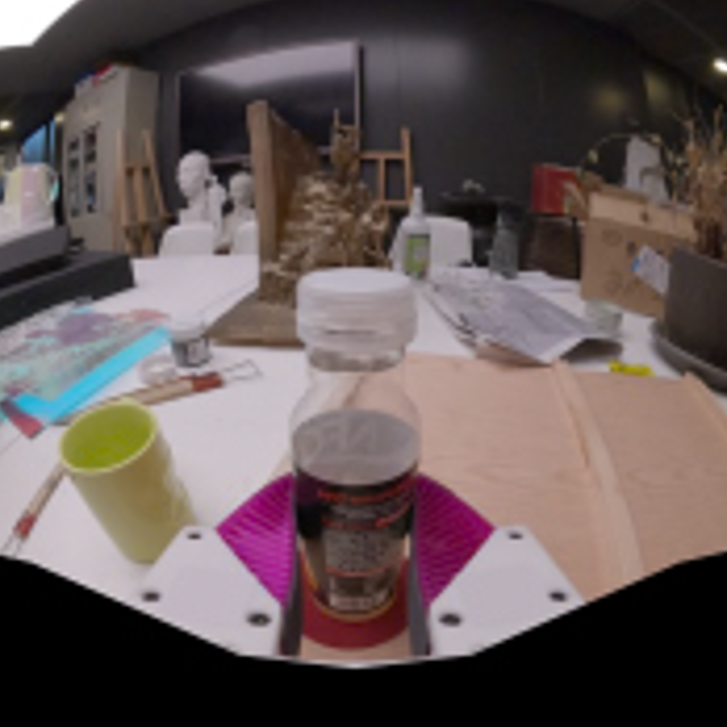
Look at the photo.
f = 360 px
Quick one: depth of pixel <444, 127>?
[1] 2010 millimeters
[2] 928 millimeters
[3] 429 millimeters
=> 1
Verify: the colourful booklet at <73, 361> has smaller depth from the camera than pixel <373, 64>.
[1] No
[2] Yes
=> 2
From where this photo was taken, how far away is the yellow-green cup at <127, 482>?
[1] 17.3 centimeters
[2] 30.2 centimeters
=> 1
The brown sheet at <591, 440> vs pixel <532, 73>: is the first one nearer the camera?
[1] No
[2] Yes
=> 2
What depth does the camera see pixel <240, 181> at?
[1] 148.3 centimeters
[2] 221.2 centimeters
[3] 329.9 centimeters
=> 2
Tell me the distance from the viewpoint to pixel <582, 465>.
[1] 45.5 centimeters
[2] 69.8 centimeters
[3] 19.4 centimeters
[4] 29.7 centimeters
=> 4
